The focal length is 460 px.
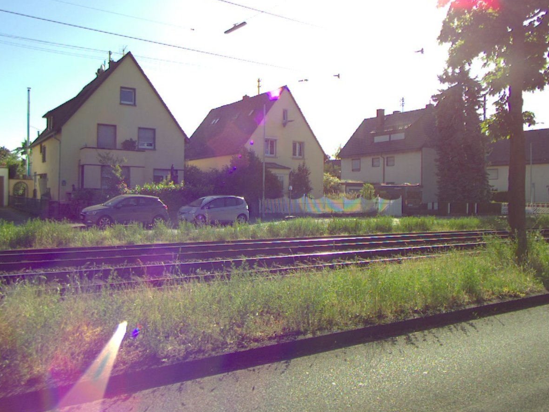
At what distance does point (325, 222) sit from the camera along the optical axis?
724 inches

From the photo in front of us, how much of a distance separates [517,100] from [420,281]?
18.5 feet

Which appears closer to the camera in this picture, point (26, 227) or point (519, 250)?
point (519, 250)

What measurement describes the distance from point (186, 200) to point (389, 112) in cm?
4017

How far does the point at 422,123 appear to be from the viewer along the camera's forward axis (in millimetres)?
51110

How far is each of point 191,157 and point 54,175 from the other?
607 inches

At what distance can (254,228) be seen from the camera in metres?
15.9

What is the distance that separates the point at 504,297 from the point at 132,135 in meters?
26.5

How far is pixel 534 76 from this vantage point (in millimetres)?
10493

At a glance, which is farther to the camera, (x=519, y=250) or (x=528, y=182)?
(x=528, y=182)

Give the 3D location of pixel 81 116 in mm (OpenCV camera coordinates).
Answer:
(-12473, -5545, 28150)

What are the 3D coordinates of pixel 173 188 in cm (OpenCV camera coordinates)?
(-585, -97, 2594)

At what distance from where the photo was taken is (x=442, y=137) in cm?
4688

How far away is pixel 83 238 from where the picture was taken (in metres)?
11.9

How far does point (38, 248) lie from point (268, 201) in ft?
67.8

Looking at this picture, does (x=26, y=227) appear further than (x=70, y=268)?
Yes

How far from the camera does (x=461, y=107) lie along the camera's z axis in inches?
1791

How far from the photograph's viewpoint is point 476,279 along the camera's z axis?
713 centimetres

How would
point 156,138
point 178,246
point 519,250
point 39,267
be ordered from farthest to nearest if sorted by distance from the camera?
point 156,138
point 178,246
point 519,250
point 39,267

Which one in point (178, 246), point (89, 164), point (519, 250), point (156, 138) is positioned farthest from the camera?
point (156, 138)

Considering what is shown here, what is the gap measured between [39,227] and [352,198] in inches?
1035

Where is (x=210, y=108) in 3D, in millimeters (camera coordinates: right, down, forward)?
(-6600, -9702, 46574)

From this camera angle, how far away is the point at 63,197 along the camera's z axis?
1087 inches
